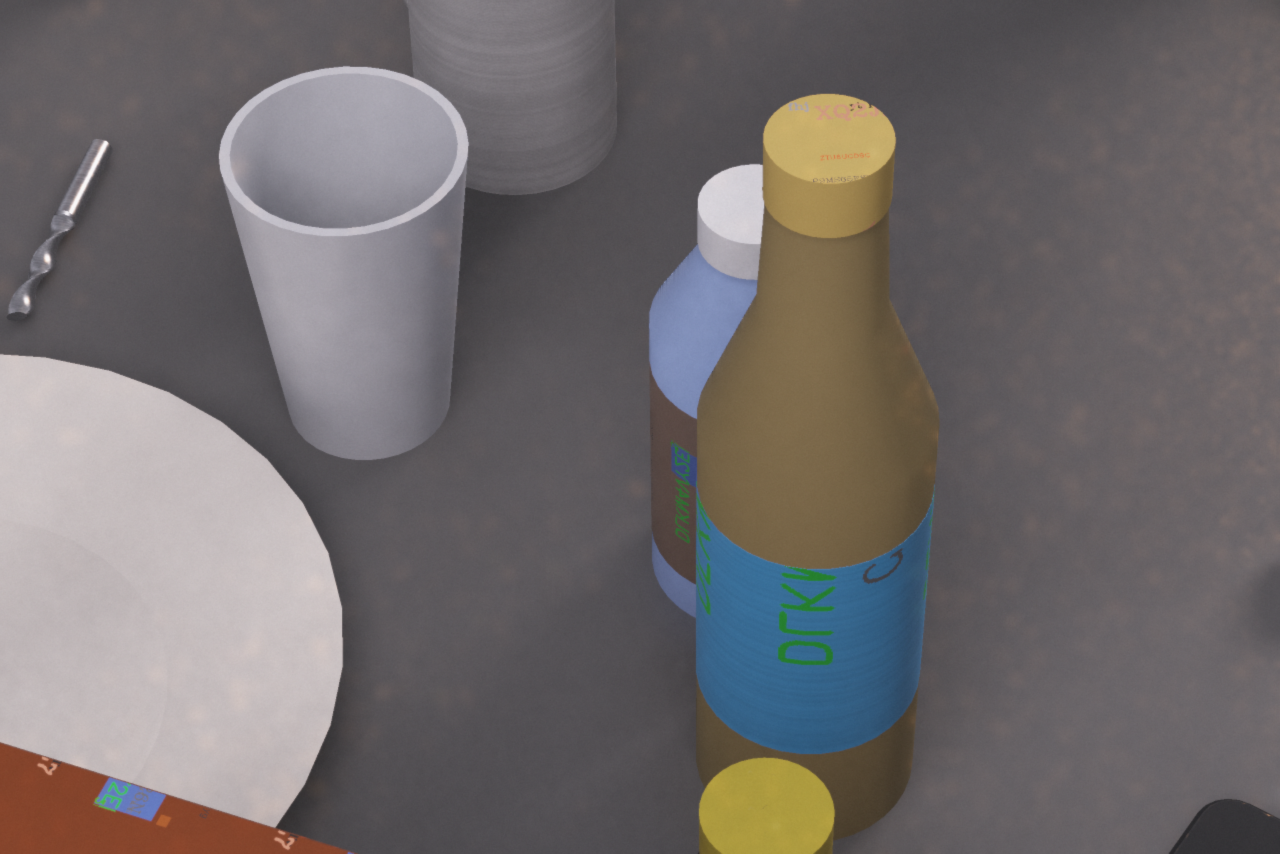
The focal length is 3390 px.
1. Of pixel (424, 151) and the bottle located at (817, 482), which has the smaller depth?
bottle located at (817, 482)
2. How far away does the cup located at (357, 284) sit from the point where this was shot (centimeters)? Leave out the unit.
94.9
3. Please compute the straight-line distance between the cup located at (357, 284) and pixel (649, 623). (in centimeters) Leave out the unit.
12.8
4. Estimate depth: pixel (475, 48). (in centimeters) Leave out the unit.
104.9
